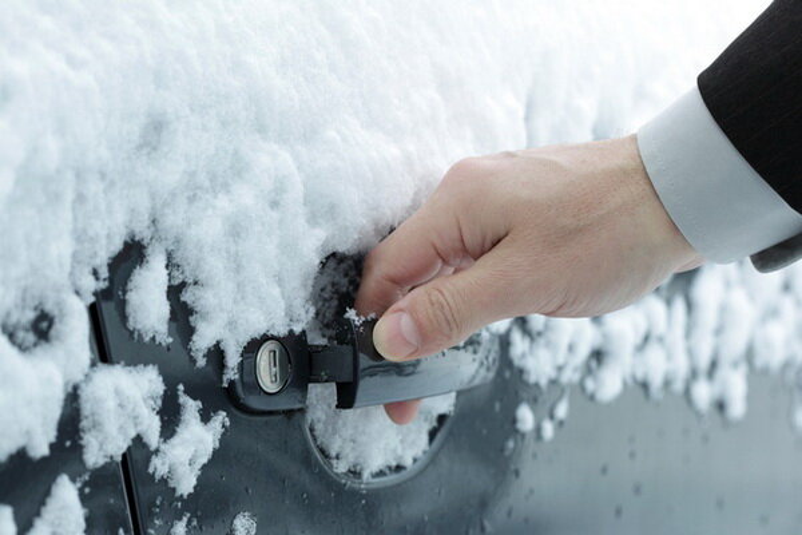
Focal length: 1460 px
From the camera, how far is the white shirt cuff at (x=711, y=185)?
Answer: 68.9 cm
